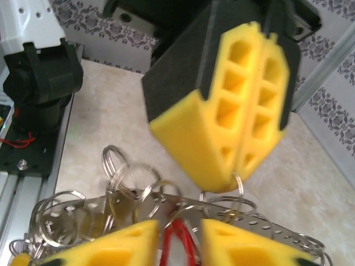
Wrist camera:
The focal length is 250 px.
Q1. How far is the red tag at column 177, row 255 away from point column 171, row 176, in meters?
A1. 0.140

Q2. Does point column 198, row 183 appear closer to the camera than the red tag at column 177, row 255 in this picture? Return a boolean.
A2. True

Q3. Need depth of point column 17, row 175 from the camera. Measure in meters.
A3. 0.343

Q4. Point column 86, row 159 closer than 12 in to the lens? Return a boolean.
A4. False

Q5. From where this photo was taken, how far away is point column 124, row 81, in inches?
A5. 23.7

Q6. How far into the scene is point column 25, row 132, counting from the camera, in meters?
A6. 0.382

